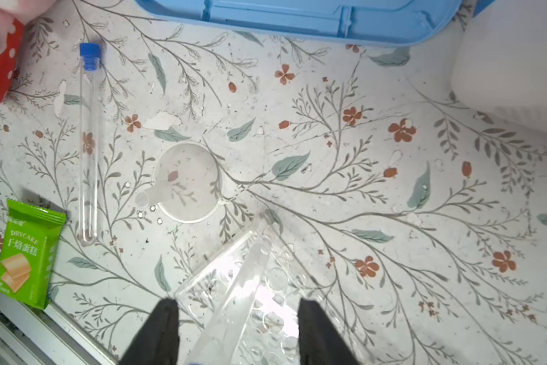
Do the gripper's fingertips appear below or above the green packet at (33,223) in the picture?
below
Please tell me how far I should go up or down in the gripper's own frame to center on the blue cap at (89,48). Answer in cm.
up: 3.2
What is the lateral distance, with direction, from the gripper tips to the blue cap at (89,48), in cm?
left: 12.1
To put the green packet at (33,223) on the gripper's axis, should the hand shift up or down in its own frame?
down
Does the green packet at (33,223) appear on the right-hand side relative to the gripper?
no
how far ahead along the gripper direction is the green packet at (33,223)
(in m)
0.151
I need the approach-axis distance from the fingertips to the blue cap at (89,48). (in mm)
205
